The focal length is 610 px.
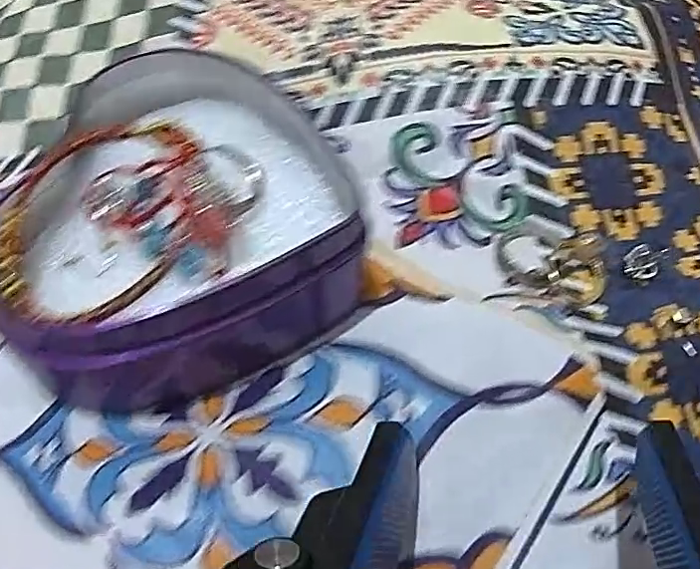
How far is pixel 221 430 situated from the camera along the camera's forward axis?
139 mm

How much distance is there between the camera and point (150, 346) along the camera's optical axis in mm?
129

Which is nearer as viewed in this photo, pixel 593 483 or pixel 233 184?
pixel 593 483

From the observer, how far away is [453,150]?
0.190 meters

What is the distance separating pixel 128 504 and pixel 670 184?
0.623ft

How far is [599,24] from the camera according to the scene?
0.203 metres

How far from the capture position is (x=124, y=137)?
0.163 m

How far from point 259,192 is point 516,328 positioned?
0.250 ft

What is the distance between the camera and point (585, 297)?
0.166m

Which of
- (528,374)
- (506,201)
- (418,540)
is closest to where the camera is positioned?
(418,540)

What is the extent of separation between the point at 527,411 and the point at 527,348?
0.059 feet

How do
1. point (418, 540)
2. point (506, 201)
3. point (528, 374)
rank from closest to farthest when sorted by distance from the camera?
1. point (418, 540)
2. point (528, 374)
3. point (506, 201)

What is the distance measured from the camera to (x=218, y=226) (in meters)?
0.151

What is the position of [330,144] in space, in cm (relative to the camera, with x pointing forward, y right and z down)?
(15.5, -0.6, -3.5)

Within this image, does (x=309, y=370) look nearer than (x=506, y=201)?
Yes

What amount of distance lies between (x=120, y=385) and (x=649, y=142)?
7.13 inches

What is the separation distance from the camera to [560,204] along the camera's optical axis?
0.182 metres

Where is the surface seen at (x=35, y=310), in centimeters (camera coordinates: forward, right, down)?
(13.5, -7.8, 0.6)

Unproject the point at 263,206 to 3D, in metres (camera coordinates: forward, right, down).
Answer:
(0.155, -0.023, -0.019)

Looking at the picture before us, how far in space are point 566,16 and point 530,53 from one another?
0.113 ft

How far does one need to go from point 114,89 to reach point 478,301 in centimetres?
12.6

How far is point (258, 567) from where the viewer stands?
80mm

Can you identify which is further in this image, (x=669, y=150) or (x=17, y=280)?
(x=669, y=150)
